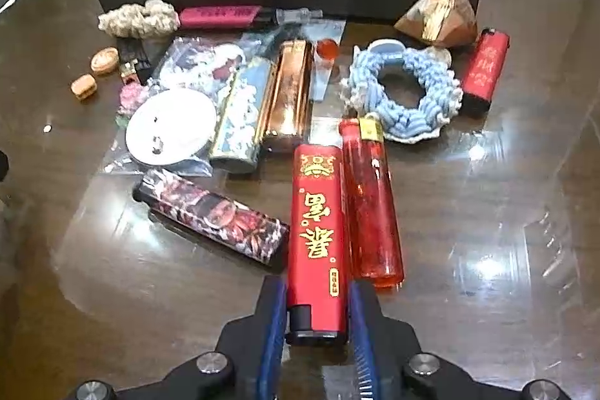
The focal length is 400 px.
<question>narrower than 0.3 in, the red lighter at <317, 317>?
1) Yes
2) No</question>
<answer>2</answer>
<question>The blue scrunchie at <404, 124> width?
1) 3.8 in
2) 2.3 in
3) 1.5 in</question>
<answer>2</answer>
